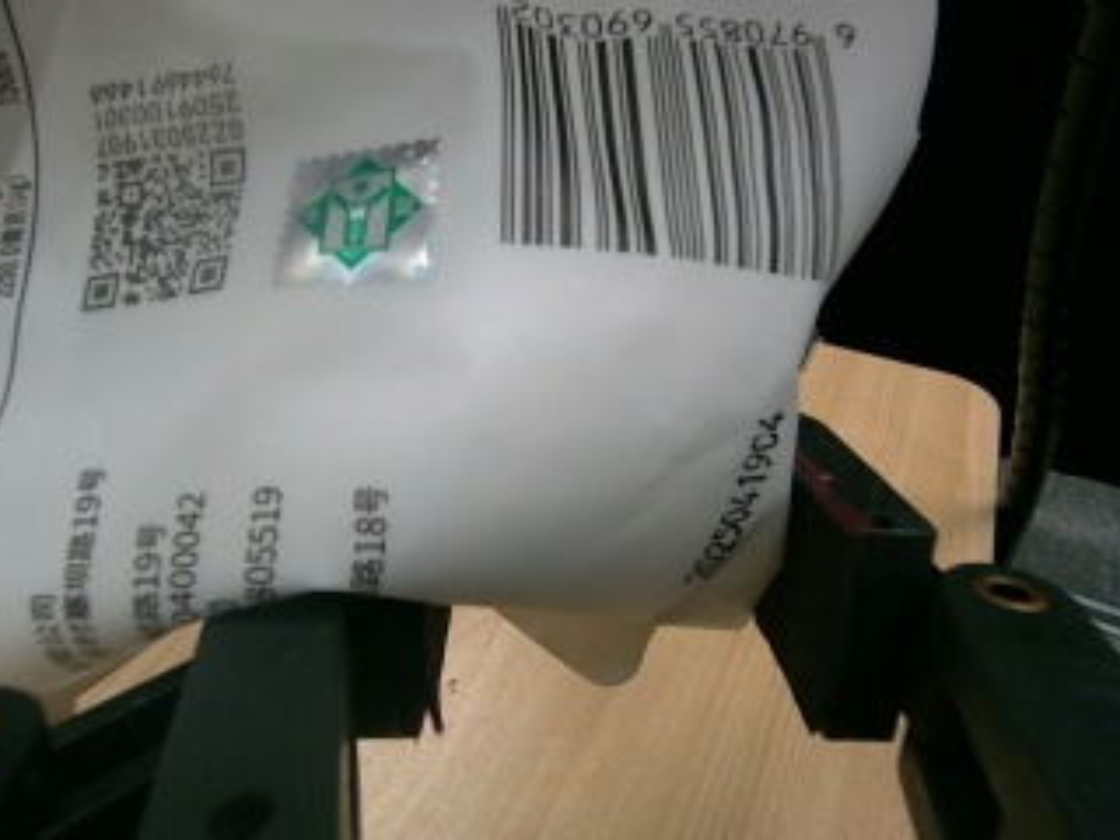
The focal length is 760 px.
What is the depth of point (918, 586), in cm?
6.9
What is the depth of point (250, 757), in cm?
4.8
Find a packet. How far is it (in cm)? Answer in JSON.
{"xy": [327, 313], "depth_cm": 6.8}
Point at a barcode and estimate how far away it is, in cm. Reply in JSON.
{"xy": [666, 131], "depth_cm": 6.7}
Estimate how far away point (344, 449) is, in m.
0.06
